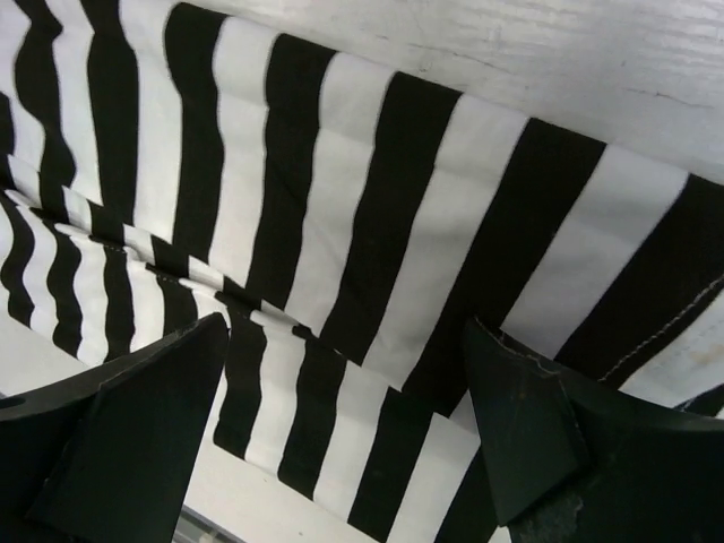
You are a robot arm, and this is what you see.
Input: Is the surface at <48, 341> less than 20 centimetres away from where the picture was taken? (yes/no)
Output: no
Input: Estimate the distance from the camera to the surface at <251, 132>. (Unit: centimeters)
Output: Looks like 15.4 centimetres.
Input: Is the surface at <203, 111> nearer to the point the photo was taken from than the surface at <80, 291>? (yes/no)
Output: yes
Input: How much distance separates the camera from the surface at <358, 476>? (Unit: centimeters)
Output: About 20.8 centimetres.
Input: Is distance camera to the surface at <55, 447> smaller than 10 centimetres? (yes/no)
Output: yes
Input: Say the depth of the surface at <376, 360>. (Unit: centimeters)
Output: About 16.9 centimetres from the camera.
